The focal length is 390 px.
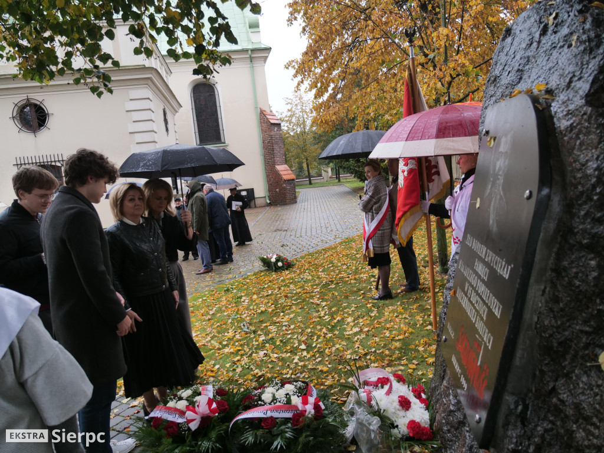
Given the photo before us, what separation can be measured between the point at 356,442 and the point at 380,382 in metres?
0.43

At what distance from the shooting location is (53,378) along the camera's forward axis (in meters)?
1.40

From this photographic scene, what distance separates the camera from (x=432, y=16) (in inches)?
269

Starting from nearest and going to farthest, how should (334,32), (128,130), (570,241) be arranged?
1. (570,241)
2. (334,32)
3. (128,130)

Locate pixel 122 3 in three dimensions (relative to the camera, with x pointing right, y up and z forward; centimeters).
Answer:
(-156, 193, 335)

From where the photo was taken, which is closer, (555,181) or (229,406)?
(555,181)

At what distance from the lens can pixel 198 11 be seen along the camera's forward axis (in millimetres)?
3490

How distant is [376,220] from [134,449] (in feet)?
12.2

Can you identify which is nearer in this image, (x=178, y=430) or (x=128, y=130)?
(x=178, y=430)

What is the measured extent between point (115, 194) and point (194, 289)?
5014mm

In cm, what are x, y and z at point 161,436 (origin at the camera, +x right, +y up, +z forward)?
(-93, -140, 258)

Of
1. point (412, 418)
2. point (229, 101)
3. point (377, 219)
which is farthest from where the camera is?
point (229, 101)

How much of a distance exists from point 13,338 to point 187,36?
3403 mm

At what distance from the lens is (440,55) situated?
6.54 m

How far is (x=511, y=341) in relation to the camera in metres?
1.29

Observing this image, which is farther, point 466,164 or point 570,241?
point 466,164

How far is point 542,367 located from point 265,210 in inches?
761

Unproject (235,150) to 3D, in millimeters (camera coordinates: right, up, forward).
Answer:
(-3718, 4279, 21672)

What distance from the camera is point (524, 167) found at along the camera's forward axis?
1.30 m

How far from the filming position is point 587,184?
1178mm

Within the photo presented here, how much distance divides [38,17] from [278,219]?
12862mm

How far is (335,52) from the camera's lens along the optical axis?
9625 millimetres

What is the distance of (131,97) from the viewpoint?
1295 cm
